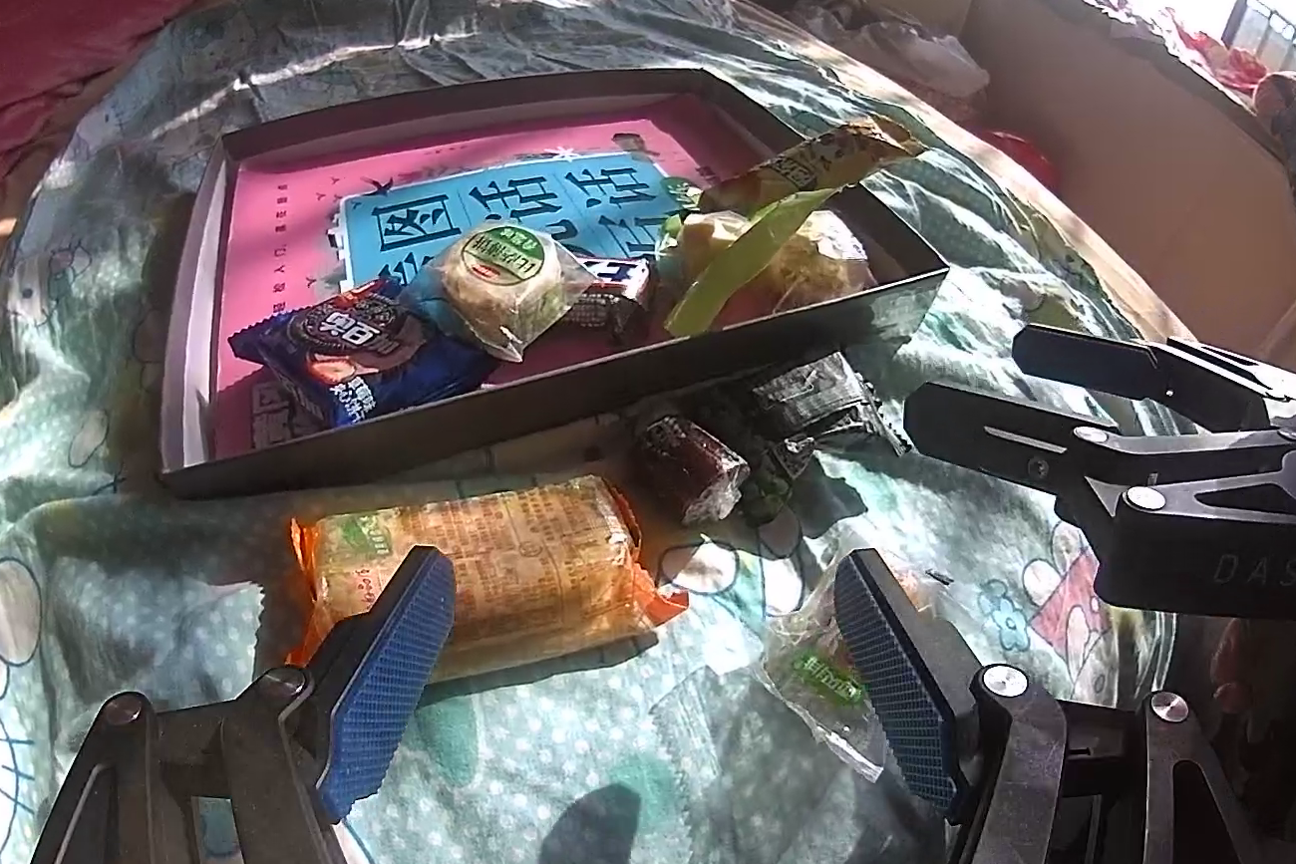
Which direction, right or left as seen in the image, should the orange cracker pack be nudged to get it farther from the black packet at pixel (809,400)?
left
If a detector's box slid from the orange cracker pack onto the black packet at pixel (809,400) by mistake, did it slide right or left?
right
